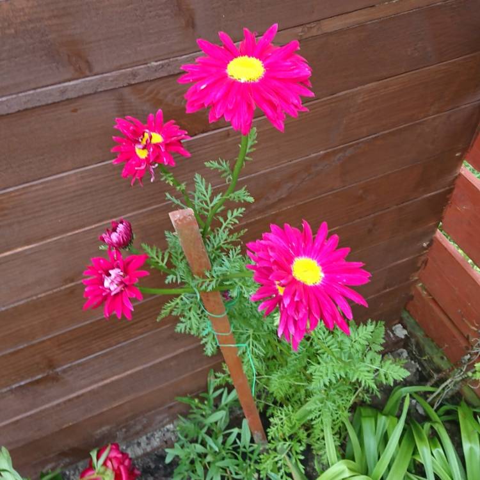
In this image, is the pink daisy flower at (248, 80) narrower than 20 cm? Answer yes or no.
Yes.

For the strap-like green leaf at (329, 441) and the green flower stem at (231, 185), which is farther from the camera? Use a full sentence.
For the strap-like green leaf at (329, 441) versus the green flower stem at (231, 185), the deeper object is the strap-like green leaf.

